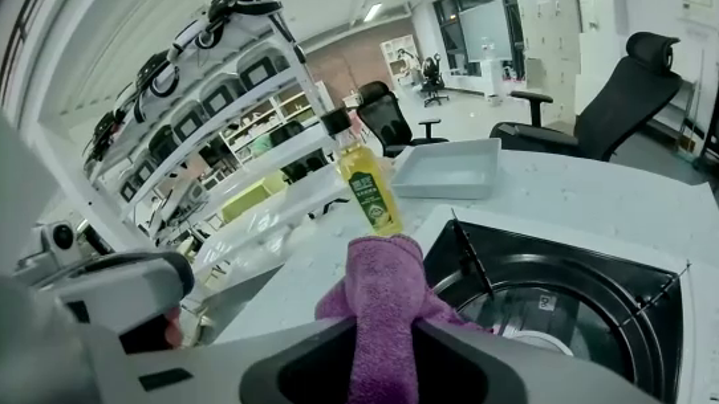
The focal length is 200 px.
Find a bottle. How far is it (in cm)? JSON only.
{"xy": [360, 171], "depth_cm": 25.6}
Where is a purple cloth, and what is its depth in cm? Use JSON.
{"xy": [384, 289], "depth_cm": 9.6}
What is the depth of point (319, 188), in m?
1.50
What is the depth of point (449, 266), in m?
0.16
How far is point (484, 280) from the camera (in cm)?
13.4
